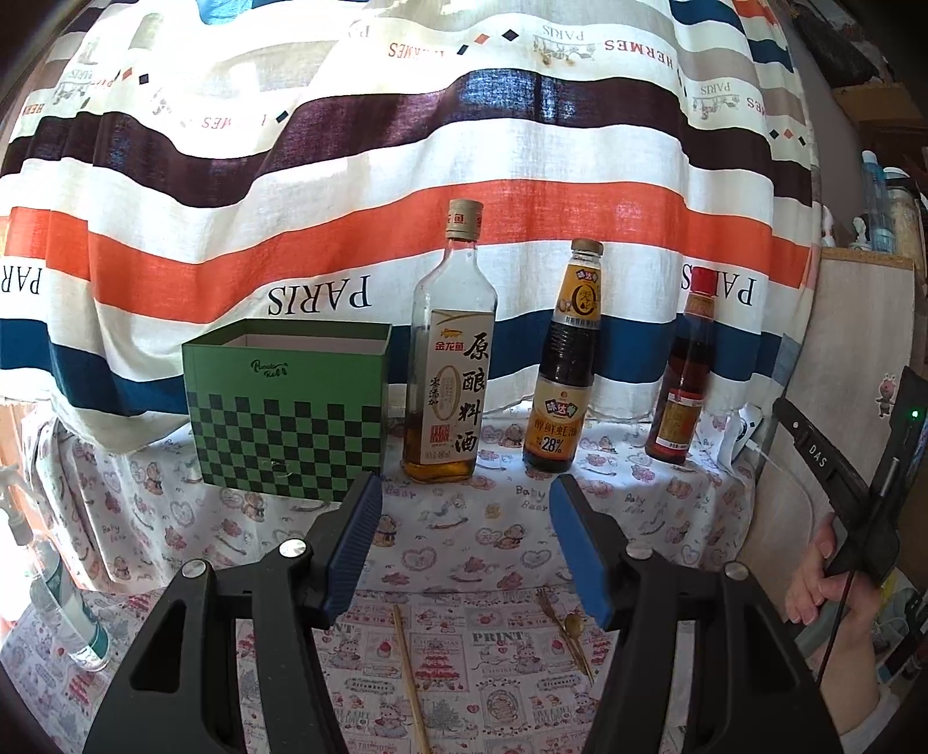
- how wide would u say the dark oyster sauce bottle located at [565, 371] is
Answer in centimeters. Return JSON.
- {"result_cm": 5.4}
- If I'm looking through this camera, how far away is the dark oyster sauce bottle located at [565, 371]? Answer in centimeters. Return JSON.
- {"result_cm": 34.2}
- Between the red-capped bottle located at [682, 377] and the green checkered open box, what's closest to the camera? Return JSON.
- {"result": "green checkered open box"}
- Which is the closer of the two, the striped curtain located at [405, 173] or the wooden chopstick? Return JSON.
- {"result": "wooden chopstick"}
